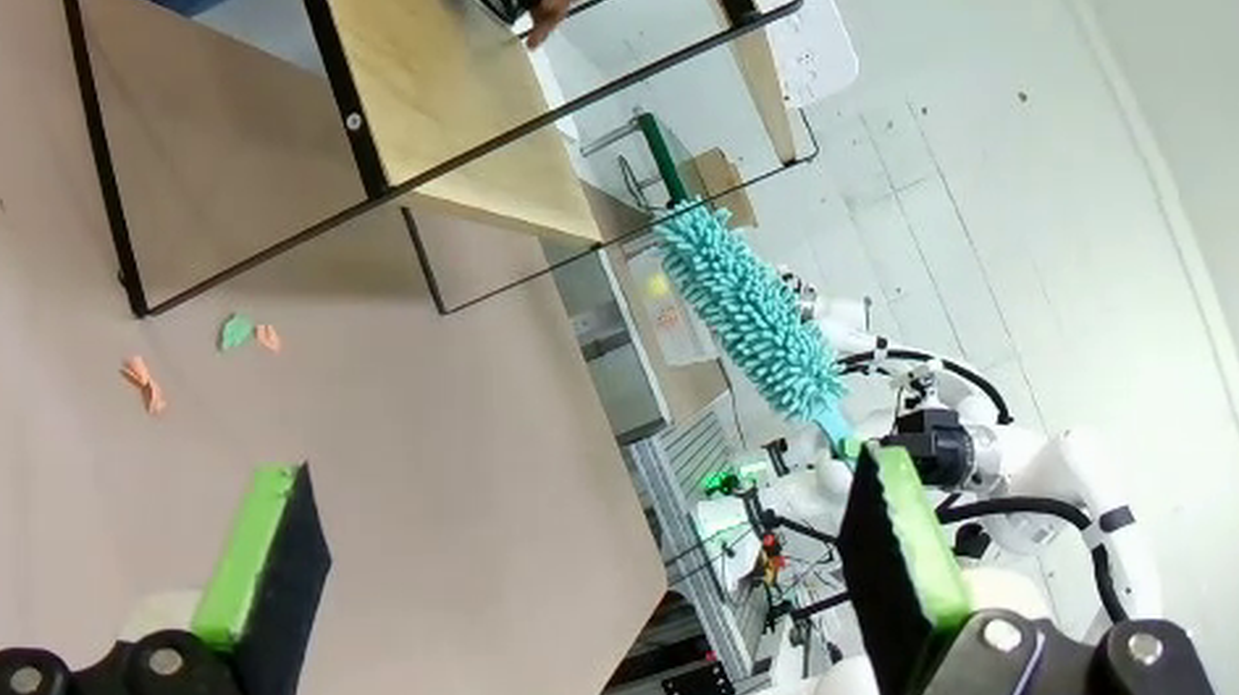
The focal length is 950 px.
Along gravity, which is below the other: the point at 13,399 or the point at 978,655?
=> It's the point at 13,399.
